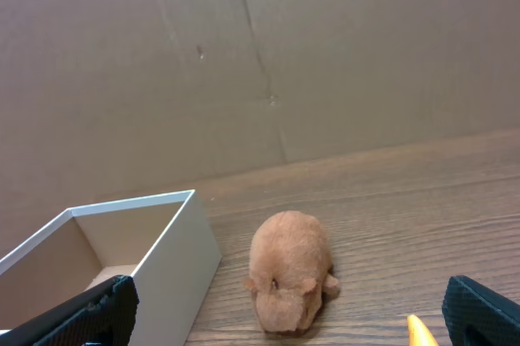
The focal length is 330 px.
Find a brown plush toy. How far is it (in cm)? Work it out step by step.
Location: (289, 278)
Endpoints: (274, 216), (303, 330)
Size in the image = sqrt((303 - 274)**2 + (330 - 216)**2) = 118 px
True size ~ 10.4 cm
Depth = focal length * true size / size in the image = 330 * 10.4 / 118 = 29.1 cm
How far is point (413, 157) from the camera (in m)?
0.55
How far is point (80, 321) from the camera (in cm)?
7.2
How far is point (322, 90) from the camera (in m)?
0.57
